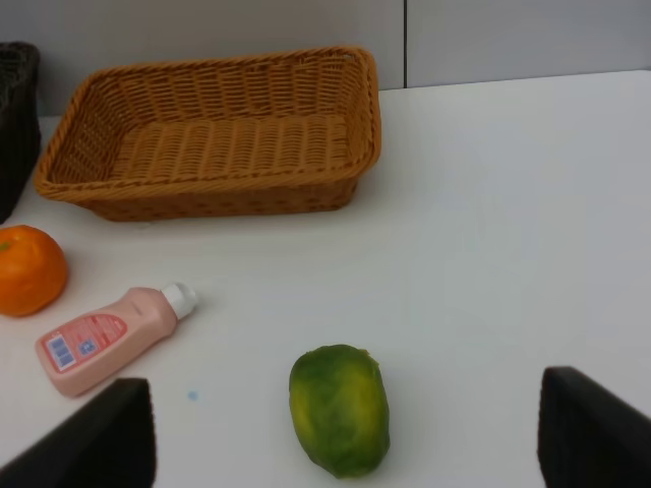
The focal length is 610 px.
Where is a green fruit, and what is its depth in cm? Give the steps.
Pixel: (341, 410)
Opposite edges: (292, 421), (387, 403)
Apparent span = sqrt((387 - 292)^2 + (421 - 403)^2) = 97 px
Physical span ≈ 5.8 cm
Depth = focal length * physical span / apparent span = 610 * 5.8 / 97 = 36.5 cm
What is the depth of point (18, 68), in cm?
60.7
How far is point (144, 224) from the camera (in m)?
0.575
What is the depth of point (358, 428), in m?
0.351
